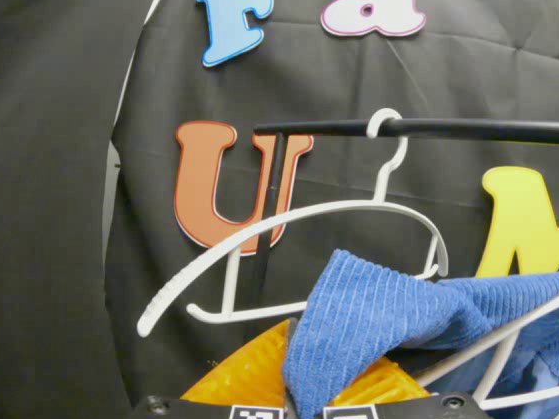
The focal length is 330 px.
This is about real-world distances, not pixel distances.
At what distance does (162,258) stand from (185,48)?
0.558m

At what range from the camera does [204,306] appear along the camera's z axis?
64.4cm

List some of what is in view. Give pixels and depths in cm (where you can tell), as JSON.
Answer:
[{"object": "empty white hanger", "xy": [310, 211]}, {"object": "blue ribbed garment", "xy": [467, 310], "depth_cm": 11.1}, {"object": "black rail", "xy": [517, 132], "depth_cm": 16.1}]

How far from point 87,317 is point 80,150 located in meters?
0.455

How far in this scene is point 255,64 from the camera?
603mm

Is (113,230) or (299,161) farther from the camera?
(113,230)

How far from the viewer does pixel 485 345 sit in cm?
10.9

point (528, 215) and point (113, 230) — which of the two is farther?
point (113, 230)

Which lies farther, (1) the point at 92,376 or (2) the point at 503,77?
(1) the point at 92,376

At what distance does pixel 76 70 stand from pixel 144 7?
0.894ft

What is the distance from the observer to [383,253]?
0.539 meters

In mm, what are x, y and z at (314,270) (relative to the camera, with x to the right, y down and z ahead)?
(63, 129, 577)

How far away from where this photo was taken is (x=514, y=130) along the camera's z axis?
162 mm

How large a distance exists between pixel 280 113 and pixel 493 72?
1.435ft

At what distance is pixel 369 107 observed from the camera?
1.783 ft

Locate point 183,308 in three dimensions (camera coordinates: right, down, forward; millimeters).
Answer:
(-216, 253, 663)

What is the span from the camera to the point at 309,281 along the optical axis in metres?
0.580

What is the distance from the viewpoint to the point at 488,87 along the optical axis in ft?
1.519
